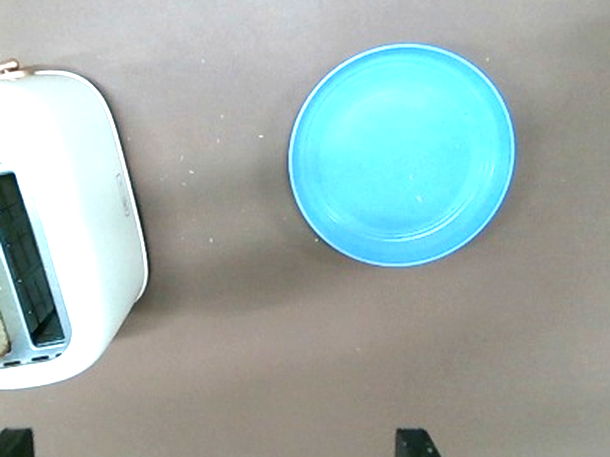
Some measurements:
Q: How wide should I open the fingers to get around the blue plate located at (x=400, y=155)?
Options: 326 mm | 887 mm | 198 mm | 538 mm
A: 198 mm
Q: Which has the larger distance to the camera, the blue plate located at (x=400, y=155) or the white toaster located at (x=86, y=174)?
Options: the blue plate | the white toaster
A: the blue plate
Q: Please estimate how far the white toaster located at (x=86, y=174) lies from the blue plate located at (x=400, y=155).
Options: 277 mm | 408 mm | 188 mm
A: 277 mm
